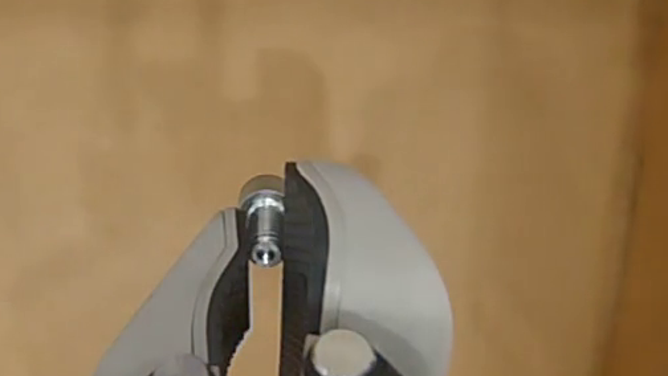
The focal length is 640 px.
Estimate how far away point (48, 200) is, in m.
0.203
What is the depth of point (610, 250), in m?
0.201
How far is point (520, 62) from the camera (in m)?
0.185
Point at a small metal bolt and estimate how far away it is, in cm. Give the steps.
Location: (264, 195)
Edges: (261, 175), (261, 266)
Apparent size = 266 - 175 = 91 px
Real size: about 1.9 cm
Depth = focal length * real size / apparent size = 640 * 1.9 / 91 = 13.4 cm
